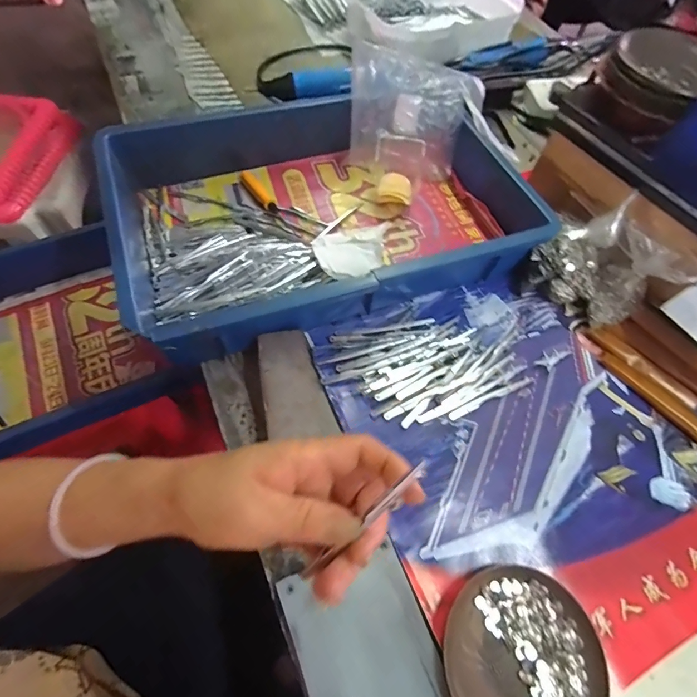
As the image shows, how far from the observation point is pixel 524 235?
1.302 ft

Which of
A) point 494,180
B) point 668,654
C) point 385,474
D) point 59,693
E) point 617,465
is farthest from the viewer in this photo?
point 494,180

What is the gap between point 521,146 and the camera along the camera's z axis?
592 millimetres

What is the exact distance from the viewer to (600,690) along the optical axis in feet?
0.905

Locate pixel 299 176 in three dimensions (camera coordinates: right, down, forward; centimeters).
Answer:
(-6.4, -22.7, 51.3)

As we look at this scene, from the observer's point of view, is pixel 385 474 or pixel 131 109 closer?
pixel 385 474

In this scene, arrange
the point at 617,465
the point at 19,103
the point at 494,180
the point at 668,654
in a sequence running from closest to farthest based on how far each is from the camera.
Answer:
the point at 668,654, the point at 617,465, the point at 494,180, the point at 19,103

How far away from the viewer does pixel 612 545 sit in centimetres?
33.4

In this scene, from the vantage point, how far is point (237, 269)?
1.275 ft

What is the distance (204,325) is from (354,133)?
1.140 feet

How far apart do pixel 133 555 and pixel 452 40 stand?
85.2 cm

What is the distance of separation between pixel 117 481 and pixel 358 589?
0.631 feet

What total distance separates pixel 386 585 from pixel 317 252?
31.2 cm

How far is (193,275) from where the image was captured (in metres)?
0.399

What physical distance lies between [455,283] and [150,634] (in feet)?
1.654

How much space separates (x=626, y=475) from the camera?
36.2 cm

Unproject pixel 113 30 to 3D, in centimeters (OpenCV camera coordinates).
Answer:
(-40.7, -55.1, 67.6)

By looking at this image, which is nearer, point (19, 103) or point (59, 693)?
point (59, 693)

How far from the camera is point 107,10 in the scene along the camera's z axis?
0.713m

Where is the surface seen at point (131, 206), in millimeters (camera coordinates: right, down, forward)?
(-250, -163, 447)

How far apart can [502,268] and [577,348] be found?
0.394 ft

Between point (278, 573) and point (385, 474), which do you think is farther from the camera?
point (278, 573)

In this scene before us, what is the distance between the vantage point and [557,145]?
487 millimetres
